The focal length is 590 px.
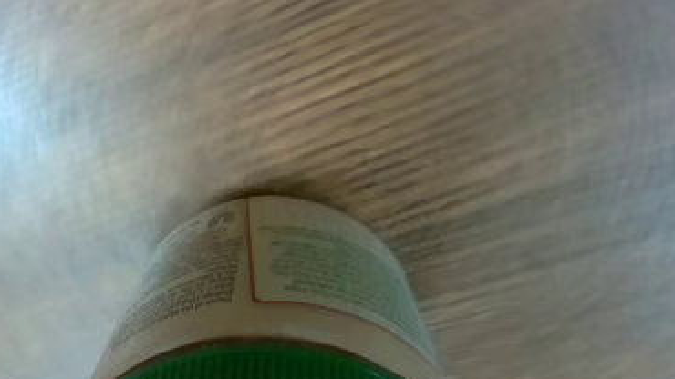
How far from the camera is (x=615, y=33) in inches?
5.23

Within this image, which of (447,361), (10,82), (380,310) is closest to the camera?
(380,310)

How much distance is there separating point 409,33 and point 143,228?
0.077 meters

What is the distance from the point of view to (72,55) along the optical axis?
0.127 meters

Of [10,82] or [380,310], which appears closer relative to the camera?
[380,310]

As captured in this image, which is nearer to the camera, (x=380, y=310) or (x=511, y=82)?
(x=380, y=310)

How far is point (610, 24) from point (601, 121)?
0.067 feet

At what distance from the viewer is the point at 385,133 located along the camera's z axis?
0.138m

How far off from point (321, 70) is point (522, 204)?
0.057m

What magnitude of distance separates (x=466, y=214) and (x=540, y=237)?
0.76 inches

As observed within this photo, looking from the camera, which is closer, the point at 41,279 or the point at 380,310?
the point at 380,310

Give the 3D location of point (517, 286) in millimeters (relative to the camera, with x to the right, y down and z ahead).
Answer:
(44, 25, 152)

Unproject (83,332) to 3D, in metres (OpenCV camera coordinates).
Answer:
(-0.069, 0.039, 0.151)

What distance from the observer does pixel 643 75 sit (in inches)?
5.36

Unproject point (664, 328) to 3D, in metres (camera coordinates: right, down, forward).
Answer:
(0.083, 0.036, 0.159)

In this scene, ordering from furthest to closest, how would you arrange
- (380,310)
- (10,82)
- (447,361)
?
(447,361), (10,82), (380,310)

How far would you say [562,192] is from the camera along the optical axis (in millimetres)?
144

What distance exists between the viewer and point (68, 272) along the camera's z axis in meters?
0.145

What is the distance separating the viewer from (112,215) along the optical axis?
140 millimetres

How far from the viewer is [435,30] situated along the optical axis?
13.1 cm

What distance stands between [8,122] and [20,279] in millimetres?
42

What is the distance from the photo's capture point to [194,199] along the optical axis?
13.9 cm
